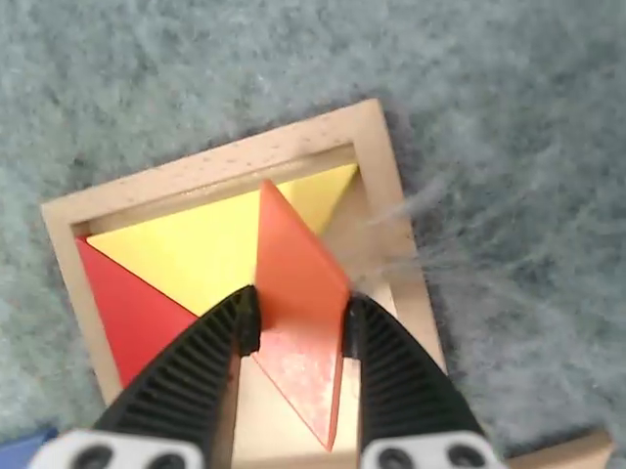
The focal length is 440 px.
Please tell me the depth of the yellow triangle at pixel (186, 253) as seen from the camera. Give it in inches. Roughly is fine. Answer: 6 inches
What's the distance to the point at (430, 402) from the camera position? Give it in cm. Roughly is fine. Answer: 9 centimeters
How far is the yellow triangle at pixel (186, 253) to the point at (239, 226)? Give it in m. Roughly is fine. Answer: 0.02 meters
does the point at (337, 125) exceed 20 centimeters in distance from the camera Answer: no
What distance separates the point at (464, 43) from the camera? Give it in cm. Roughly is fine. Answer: 12 centimeters
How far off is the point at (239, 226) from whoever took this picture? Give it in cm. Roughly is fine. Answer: 14 centimeters
